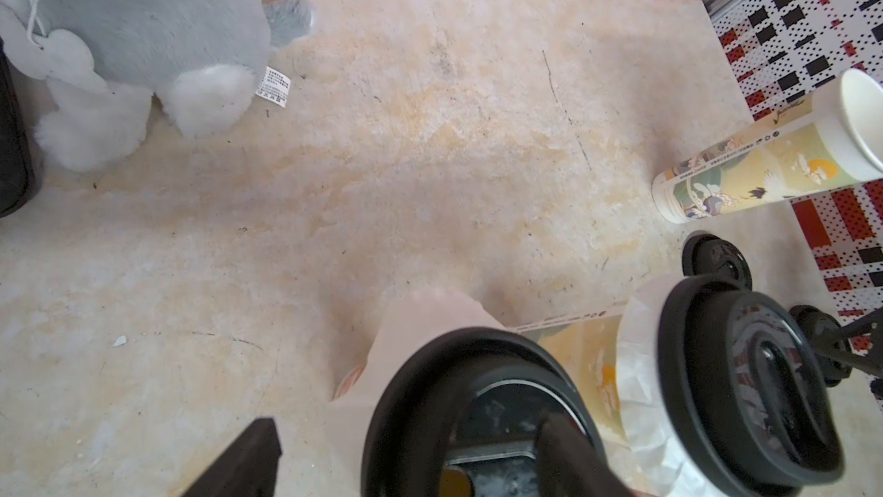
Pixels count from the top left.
Input: Please report the distance between the fingertips and the cup at (833, 142). Report lengths in centimetres.
Output: 40.0 centimetres
Input: Would a 6 centimetres advance of the TCP along its approach vector fall short of the black lid at (744, 393)? True or false?
Output: false
Input: Is the black lid at (744, 393) on the left or right of the gripper as seen in the photo?
Output: right
